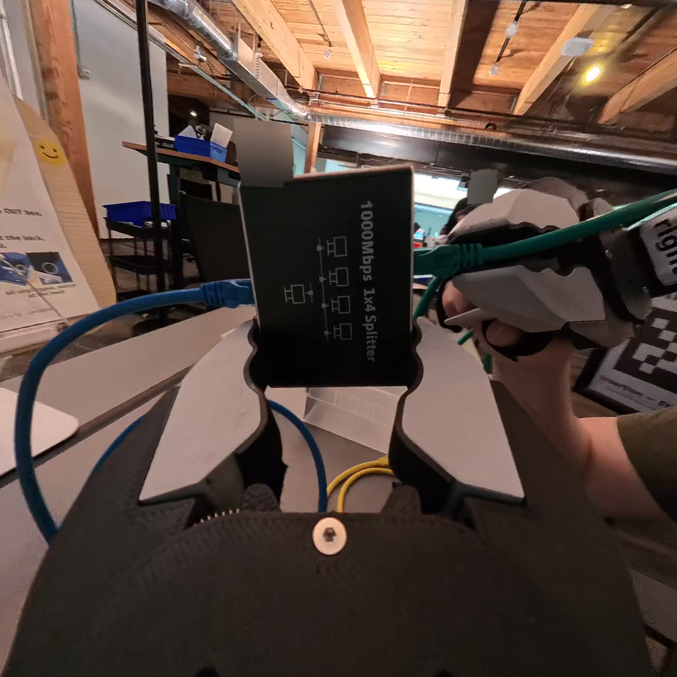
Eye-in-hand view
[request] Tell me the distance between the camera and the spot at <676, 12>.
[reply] Roughly 281 cm.
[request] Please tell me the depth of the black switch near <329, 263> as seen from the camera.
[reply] Roughly 11 cm.
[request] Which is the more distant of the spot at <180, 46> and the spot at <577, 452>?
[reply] The spot at <180, 46>.
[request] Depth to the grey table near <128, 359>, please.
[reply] Roughly 49 cm.
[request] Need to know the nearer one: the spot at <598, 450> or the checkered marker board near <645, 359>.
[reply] The spot at <598, 450>.
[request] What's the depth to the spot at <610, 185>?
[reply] Roughly 485 cm.
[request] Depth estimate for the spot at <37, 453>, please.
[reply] Roughly 30 cm.
